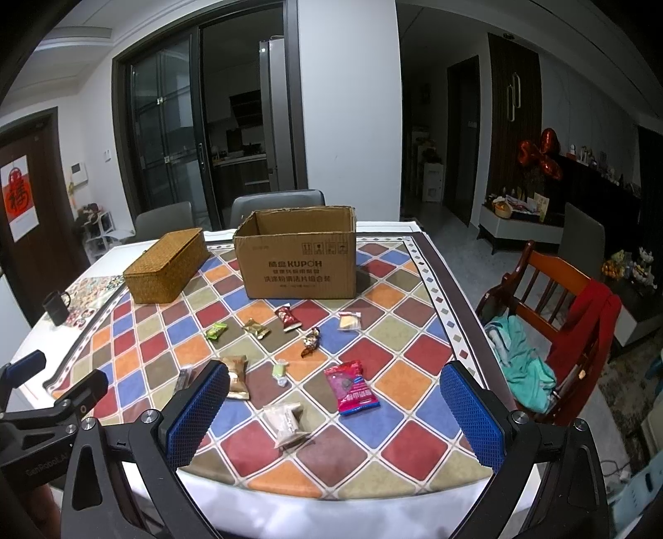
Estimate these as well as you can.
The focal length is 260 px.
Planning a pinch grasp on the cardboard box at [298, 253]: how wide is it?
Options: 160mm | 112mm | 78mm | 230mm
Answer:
230mm
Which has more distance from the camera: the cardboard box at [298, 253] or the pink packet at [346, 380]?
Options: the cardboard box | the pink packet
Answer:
the cardboard box
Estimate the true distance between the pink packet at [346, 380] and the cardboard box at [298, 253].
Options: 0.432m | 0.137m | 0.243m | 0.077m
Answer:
0.243m
